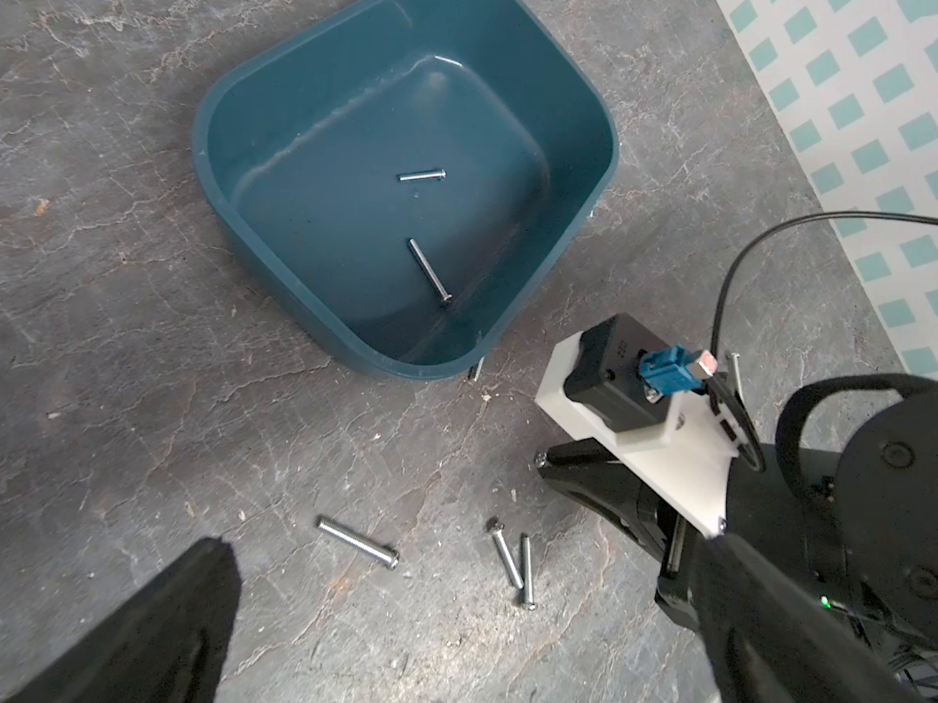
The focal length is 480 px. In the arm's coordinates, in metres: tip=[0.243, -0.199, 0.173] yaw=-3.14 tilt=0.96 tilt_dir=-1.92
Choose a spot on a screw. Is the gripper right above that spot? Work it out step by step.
Screw: pixel (497, 528)
Spot straight below the gripper: (312, 538)
Error right in the image ≈ 0.098 m
Error up in the image ≈ 0.003 m
Image right, in the arm's axes = (cos(yaw), sin(yaw)) = (cos(-3.14), sin(-3.14)) = (-1.000, -0.002)
Image up, in the arm's axes = (-sin(yaw), cos(yaw)) = (0.002, -1.000)
Move = error right * image right + error up * image up = 0.098 * (-1.000, -0.002) + 0.003 * (0.002, -1.000) = (-0.098, -0.003) m
Target = tip + move = (0.243, -0.199) + (-0.098, -0.003) = (0.145, -0.202) m
Distance to move = sqrt((-0.098)^2 + (-0.003)^2) = 0.098 m
Lined up (within 0.02 m)? 0.098 >= 0.02, so no
